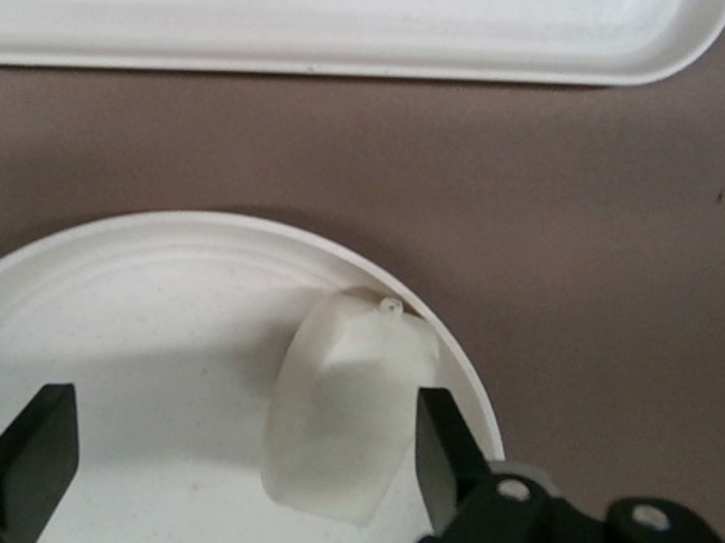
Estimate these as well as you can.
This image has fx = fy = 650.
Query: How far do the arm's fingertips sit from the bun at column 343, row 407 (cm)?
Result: 2.6 cm
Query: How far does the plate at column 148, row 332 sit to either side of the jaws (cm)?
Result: left: 3.3 cm
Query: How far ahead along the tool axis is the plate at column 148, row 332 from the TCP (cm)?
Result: 4.2 cm
